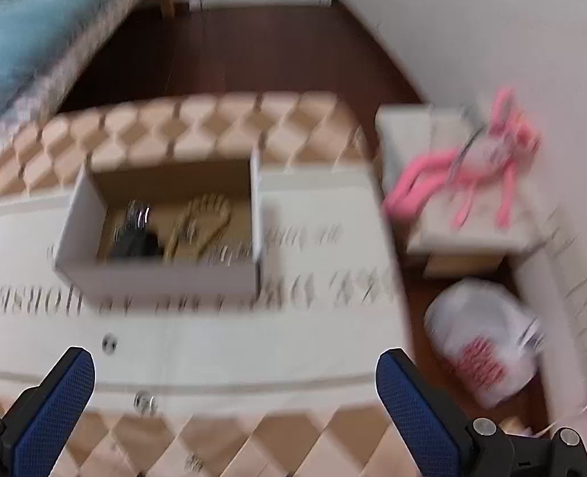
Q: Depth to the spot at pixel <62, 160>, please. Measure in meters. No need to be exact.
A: About 0.41 meters from the camera.
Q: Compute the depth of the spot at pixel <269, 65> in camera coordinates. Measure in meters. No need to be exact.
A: I'd estimate 1.42 meters.
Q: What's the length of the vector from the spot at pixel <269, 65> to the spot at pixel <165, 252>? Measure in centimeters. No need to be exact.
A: I'd say 134 centimeters.
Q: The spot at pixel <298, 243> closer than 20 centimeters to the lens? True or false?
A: false
